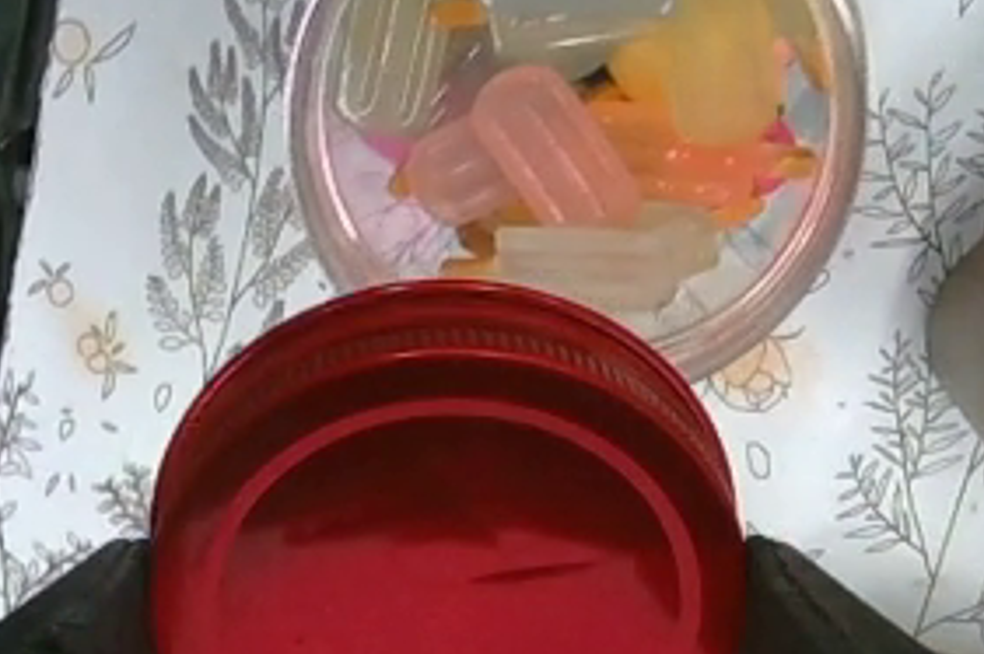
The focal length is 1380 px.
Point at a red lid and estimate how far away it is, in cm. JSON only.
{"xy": [453, 554], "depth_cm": 13.8}
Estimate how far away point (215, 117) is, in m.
0.276
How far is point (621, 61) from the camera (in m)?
0.184
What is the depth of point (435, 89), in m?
0.188
